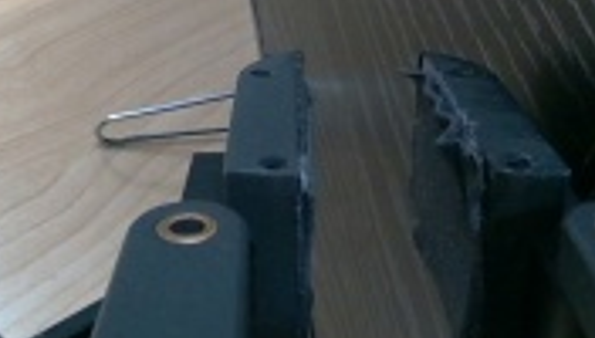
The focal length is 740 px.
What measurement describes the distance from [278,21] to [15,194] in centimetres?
12.1

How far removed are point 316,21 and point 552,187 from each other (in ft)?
0.544

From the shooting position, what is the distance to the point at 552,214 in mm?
80

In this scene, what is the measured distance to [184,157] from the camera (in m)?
0.284

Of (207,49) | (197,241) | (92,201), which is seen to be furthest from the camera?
(207,49)

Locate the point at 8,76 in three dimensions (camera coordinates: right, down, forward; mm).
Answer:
(-109, -35, 273)

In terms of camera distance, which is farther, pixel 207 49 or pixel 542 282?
pixel 207 49

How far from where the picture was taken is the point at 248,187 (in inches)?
3.22

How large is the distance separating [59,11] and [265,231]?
25.2 centimetres

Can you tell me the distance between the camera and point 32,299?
22.7 cm

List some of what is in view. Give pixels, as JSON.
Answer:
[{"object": "wire clip", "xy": [160, 116]}]

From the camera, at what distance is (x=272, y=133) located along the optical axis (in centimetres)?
8.9

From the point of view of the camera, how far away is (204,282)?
0.220 feet

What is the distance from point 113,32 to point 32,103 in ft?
0.184

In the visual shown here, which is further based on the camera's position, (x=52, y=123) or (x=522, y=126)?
(x=52, y=123)

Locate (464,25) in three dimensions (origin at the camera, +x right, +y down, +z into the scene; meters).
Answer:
(0.027, -0.023, 0.116)

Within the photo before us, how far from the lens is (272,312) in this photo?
8.4 cm

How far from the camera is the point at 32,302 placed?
226mm
